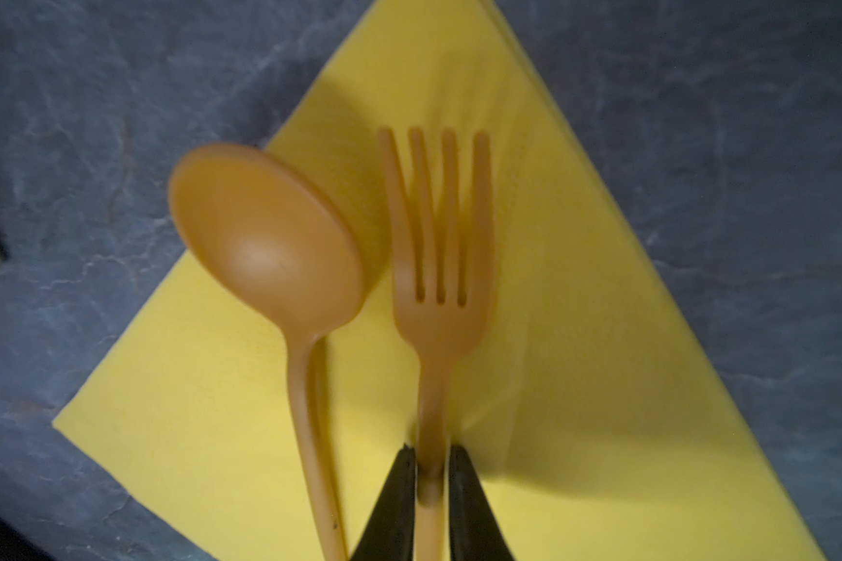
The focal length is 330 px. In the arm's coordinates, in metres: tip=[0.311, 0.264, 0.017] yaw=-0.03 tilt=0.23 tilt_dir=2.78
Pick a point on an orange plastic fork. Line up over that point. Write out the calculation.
Orange plastic fork: pixel (438, 323)
Spot straight below the gripper: (427, 467)
Offset right in the image ≈ 0.004 m
Offset up in the image ≈ 0.046 m
Image right, in the arm's axes = (cos(yaw), sin(yaw)) = (cos(-0.03), sin(-0.03)) = (1.000, -0.030)
Image up, in the arm's axes = (-sin(yaw), cos(yaw)) = (0.030, 1.000)
Move = offset right × image right + offset up × image up = 0.004 × (1.000, -0.030) + 0.046 × (0.030, 1.000) = (0.005, 0.046) m
Target = tip + move = (0.311, 0.264) + (0.005, 0.046) = (0.316, 0.310) m
Length of the move = √(0.005² + 0.046²) = 0.046 m
Lined up to begin with (within 0.02 m)? 0.046 ≥ 0.02, so no
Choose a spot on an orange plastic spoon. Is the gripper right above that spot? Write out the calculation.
Orange plastic spoon: pixel (266, 236)
Spot straight below the gripper: (427, 467)
Offset right in the image ≈ -0.031 m
Offset up in the image ≈ 0.065 m
Image right, in the arm's axes = (cos(yaw), sin(yaw)) = (cos(-0.03), sin(-0.03)) = (1.000, -0.030)
Image up, in the arm's axes = (-sin(yaw), cos(yaw)) = (0.030, 1.000)
Move = offset right × image right + offset up × image up = -0.031 × (1.000, -0.030) + 0.065 × (0.030, 1.000) = (-0.029, 0.066) m
Target = tip + move = (0.311, 0.264) + (-0.029, 0.066) = (0.282, 0.330) m
Length of the move = √((-0.029)² + 0.066²) = 0.072 m
Lined up (within 0.02 m)? 0.072 ≥ 0.02, so no
